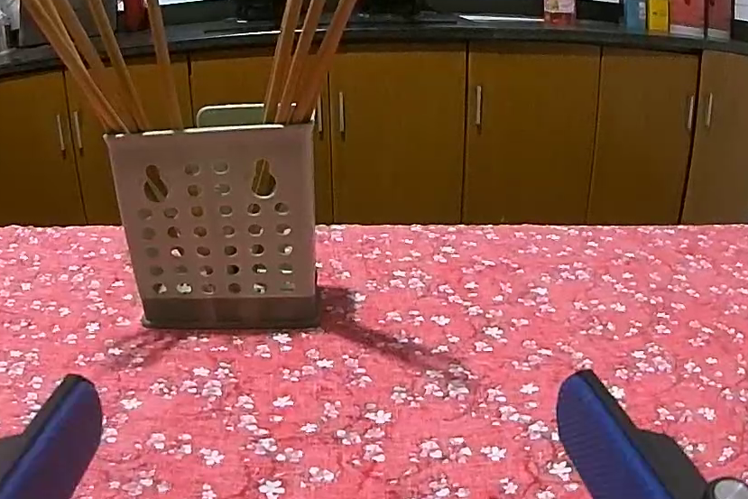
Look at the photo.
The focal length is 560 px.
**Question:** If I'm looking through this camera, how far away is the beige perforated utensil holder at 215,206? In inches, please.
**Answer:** 13.6 in

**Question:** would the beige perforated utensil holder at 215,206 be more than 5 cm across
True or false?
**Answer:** True

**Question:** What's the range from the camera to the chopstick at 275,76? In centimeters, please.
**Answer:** 31.5 cm

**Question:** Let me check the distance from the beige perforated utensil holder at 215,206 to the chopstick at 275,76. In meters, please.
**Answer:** 0.091 m

